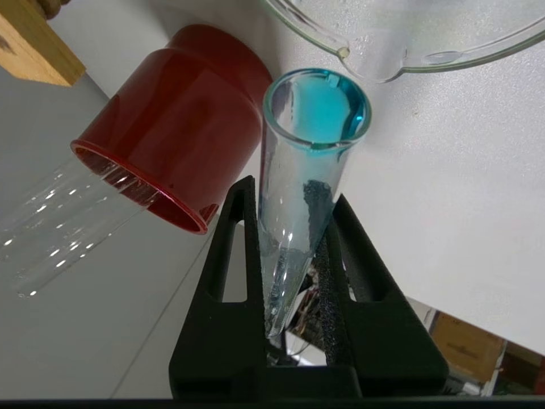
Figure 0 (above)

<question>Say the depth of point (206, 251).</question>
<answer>24.0 inches</answer>
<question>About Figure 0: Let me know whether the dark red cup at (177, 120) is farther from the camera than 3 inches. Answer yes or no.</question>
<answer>yes</answer>
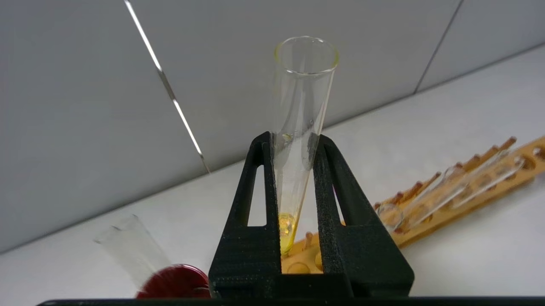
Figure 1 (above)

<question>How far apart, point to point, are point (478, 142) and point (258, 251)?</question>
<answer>20.3 inches</answer>
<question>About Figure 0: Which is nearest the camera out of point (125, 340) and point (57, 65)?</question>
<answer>point (57, 65)</answer>
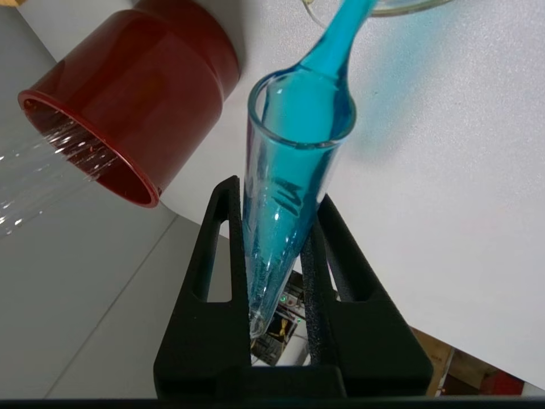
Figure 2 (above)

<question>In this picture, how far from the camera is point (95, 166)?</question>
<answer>8.1 inches</answer>
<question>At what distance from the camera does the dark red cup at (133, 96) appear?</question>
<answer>6.1 inches</answer>
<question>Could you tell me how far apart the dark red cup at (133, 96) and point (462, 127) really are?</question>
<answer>5.8 inches</answer>
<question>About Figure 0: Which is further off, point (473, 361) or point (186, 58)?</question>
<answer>point (473, 361)</answer>
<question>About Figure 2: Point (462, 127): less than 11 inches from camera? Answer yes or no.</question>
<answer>yes</answer>
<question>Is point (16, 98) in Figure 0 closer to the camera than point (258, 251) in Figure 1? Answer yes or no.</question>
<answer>no</answer>
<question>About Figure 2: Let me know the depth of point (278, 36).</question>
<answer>7.1 inches</answer>
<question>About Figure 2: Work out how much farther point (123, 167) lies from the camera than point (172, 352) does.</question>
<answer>5.7 inches</answer>
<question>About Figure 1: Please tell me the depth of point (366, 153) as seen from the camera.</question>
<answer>17.9 inches</answer>
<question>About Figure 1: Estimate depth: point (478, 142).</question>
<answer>17.8 inches</answer>
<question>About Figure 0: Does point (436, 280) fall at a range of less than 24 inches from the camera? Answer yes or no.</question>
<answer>yes</answer>
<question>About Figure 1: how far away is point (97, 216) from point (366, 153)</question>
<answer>17.5 inches</answer>
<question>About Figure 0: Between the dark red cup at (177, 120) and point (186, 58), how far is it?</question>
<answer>1.4 inches</answer>
